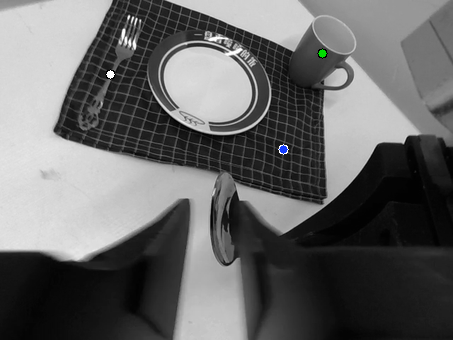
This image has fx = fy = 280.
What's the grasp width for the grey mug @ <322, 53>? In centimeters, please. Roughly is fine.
9 centimeters

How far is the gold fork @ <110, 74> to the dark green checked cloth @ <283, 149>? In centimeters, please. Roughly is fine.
29 centimeters

